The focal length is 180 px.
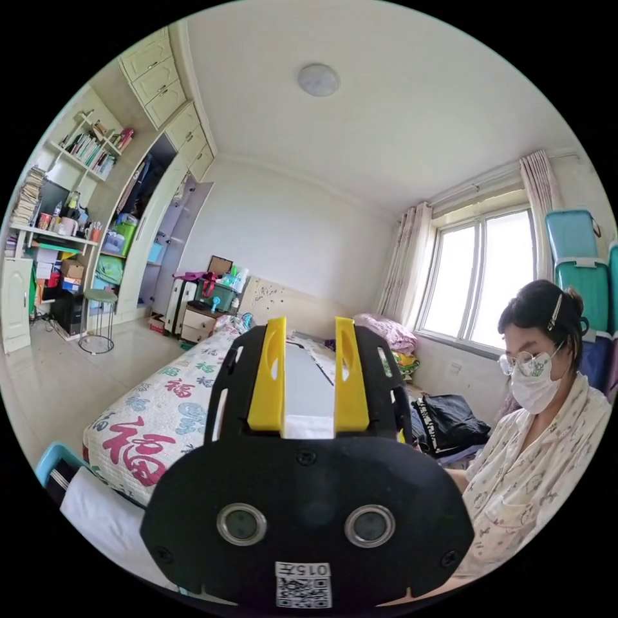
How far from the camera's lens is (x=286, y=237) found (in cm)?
299.3

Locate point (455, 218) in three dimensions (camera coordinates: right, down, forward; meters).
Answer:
(2.329, -1.550, 2.099)

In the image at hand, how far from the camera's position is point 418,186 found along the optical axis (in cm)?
220.5

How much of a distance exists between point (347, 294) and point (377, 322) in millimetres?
1010

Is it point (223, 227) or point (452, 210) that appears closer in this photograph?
point (452, 210)

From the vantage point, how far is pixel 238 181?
270.3 centimetres

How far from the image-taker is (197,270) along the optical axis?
8.972 ft

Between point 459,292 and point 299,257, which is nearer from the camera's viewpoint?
point 459,292

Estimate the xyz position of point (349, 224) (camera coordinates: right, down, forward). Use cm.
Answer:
(73.6, -170.8, 315.0)

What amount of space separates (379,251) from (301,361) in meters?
2.696

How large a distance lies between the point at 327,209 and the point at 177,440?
3655 millimetres

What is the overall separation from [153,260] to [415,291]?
442.8cm

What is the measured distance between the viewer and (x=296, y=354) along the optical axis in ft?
6.549

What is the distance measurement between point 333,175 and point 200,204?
8.167ft

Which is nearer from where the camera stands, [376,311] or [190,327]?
[190,327]

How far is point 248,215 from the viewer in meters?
2.828

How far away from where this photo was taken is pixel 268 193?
9.317 feet

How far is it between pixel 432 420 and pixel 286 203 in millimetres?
3579

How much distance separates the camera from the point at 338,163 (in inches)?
93.98

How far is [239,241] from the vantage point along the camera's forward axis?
2.847 metres

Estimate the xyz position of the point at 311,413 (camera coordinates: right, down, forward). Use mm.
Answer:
(8, 553, 933)
